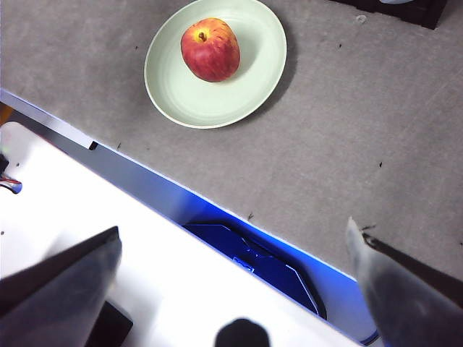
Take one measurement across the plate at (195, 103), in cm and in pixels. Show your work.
Real size: about 19.5 cm
Opposite edges: (145, 64), (284, 64)
Apparent size = 284 - 145 = 139 px
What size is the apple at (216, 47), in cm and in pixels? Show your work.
Real size: about 7.0 cm
Opposite edges: (185, 63), (236, 38)
Apparent size = sqrt((236 - 185)^2 + (63 - 38)^2) = 57 px
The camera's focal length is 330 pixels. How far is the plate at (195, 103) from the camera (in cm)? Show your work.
Distance from the camera = focal length * real size / apparent size = 330 * 19.5 / 139 = 46.3 cm
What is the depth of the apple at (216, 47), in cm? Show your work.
Distance from the camera = focal length * real size / apparent size = 330 * 7.0 / 57 = 40.5 cm
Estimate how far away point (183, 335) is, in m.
0.381
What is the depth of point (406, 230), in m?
0.354
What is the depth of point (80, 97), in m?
0.506
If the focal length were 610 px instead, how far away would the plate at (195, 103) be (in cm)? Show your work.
Distance from the camera = focal length * real size / apparent size = 610 * 19.5 / 139 = 85.6 cm
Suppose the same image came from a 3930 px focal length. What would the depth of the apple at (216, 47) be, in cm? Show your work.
Distance from the camera = focal length * real size / apparent size = 3930 * 7.0 / 57 = 482.6 cm
